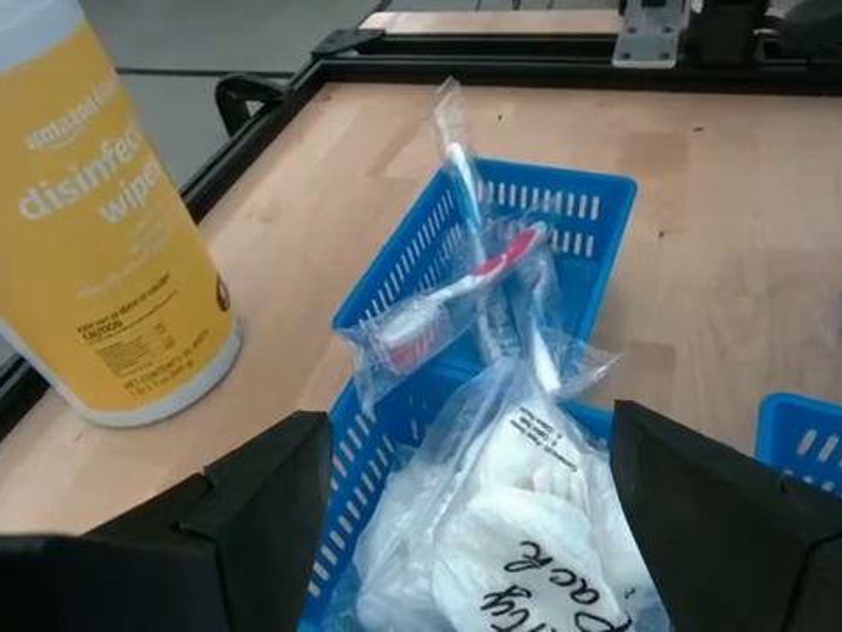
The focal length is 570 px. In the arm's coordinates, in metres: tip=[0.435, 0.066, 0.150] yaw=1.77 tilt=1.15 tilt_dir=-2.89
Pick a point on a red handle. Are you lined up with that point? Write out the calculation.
Red handle: pixel (486, 269)
Spot straight below the gripper: (486, 595)
Offset right in the picture ≈ 0.013 m
Offset up in the picture ≈ 0.155 m
Picture right, in the arm's axes = (cos(yaw), sin(yaw)) = (cos(1.77), sin(1.77)) = (-0.198, 0.980)
Picture up, in the arm's axes = (-sin(yaw), cos(yaw)) = (-0.980, -0.198)
Move = offset right × picture right + offset up × picture up = 0.013 × (-0.198, 0.980) + 0.155 × (-0.980, -0.198) = (-0.154, -0.018) m
Target = tip + move = (0.435, 0.066) + (-0.154, -0.018) = (0.281, 0.048) m
Length of the move = √((-0.154)² + (-0.018)²) = 0.155 m
Lined up (within 0.02 m)? 0.155 ≥ 0.02, so no
